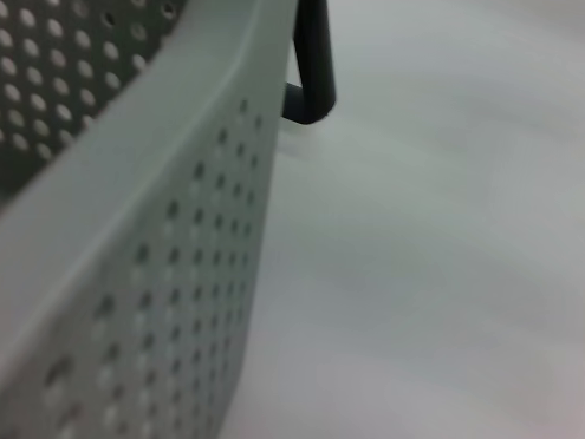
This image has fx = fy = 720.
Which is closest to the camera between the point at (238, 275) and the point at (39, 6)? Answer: The point at (238, 275).
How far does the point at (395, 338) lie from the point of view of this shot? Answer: 260 millimetres.
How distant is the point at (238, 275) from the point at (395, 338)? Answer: 106 millimetres.
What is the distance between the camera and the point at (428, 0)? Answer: 455 millimetres.
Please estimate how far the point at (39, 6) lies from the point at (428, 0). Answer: 297 millimetres.
